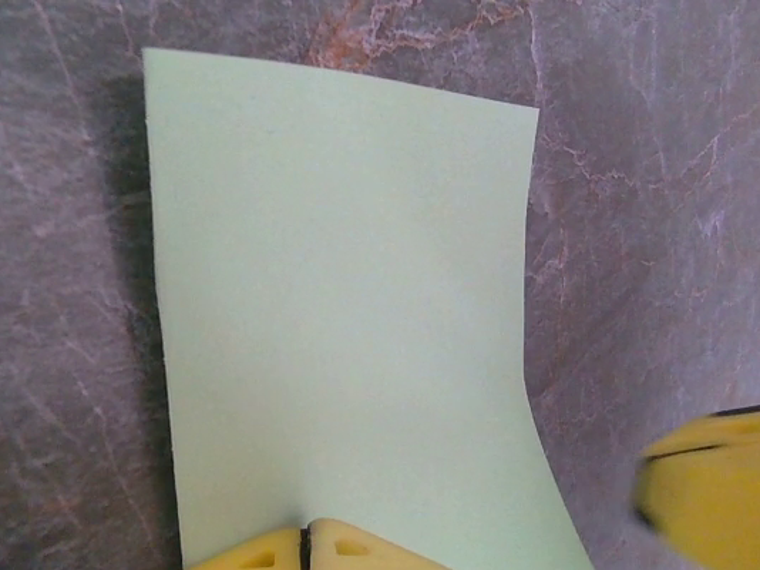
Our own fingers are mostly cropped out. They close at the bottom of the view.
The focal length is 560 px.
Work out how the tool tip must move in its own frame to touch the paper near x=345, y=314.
Right by 0.5cm / up by 3.6cm / forward by 1.7cm.
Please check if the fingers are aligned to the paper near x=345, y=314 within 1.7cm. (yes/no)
No.
